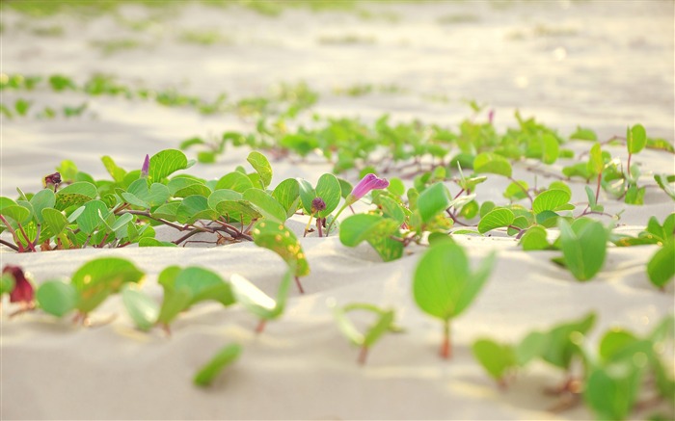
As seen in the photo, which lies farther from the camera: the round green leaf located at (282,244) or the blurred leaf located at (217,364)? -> the round green leaf
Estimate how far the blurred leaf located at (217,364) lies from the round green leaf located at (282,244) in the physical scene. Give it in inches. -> 6.5 inches
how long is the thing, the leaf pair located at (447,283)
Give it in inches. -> 2.9 inches
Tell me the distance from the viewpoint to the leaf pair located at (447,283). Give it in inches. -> 27.0 inches
